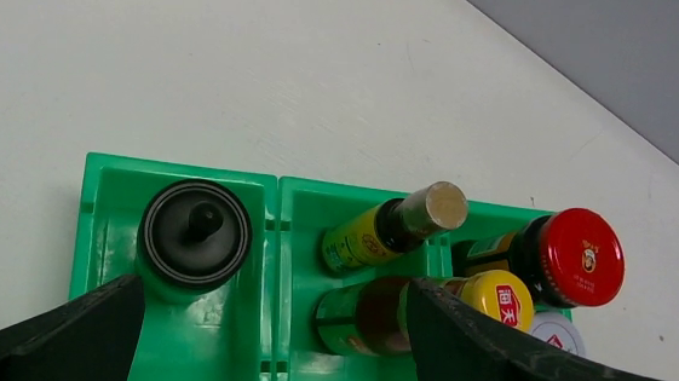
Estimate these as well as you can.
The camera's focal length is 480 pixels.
The true width of the bottle @ (393, 227) is 3.4 cm.
Out of the bottle @ (393, 227) and the short black-lidded jar @ (195, 234), the one further from the camera is the bottle.
The direct distance between the short black-lidded jar @ (195, 234) and the bottle @ (393, 227) works out to 12.1 cm.
